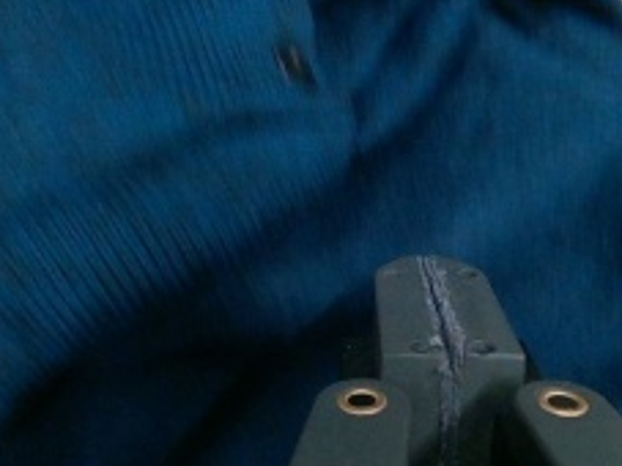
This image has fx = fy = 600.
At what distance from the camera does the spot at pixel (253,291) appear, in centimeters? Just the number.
13.1
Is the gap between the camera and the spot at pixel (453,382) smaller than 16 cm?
yes
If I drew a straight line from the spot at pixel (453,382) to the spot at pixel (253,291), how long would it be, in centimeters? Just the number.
6.4
